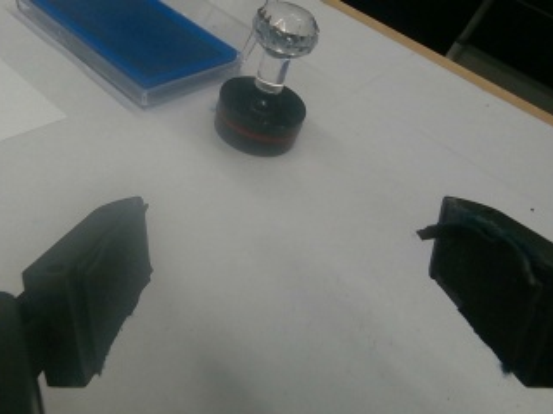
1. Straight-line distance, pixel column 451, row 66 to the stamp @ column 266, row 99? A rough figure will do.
They're about 0.36 m apart.
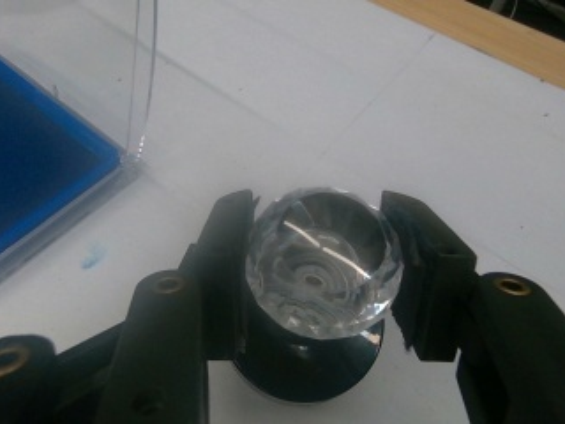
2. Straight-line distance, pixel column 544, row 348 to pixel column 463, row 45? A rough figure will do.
They're about 0.28 m apart.
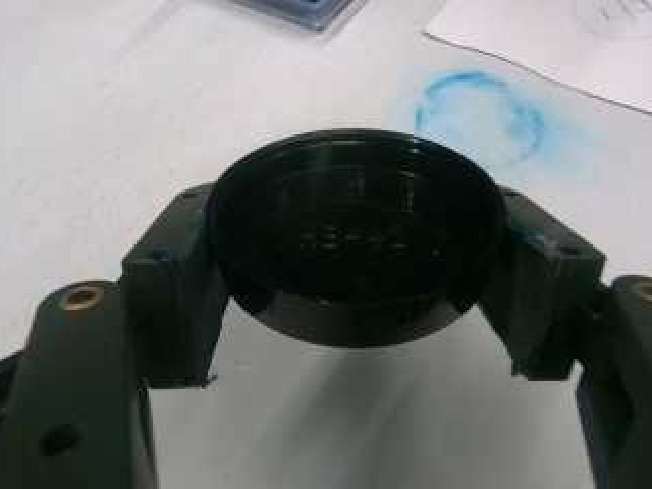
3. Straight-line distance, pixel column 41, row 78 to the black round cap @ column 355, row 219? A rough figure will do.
They're about 0.20 m apart.
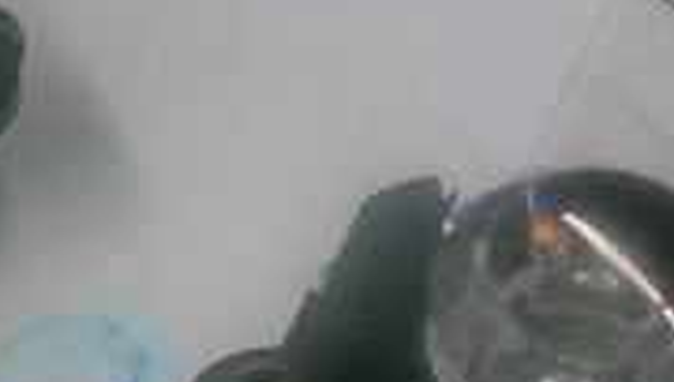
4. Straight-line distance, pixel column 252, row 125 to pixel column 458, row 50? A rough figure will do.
They're about 0.10 m apart.
